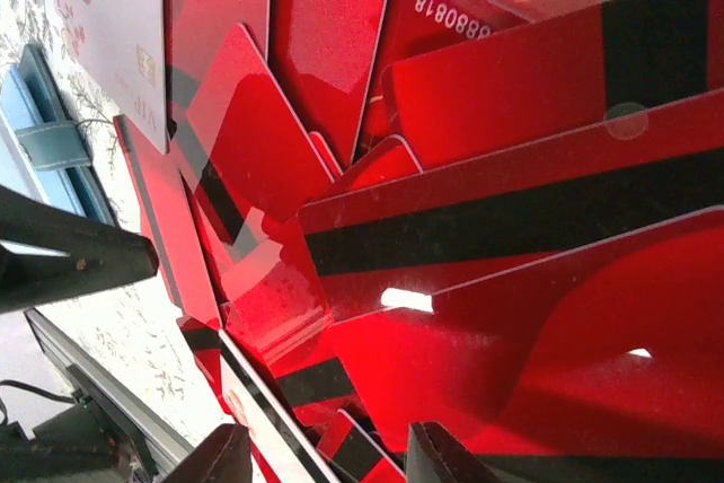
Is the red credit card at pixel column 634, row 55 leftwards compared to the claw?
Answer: No.
